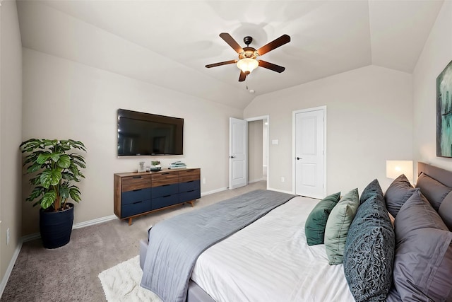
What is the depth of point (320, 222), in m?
1.303
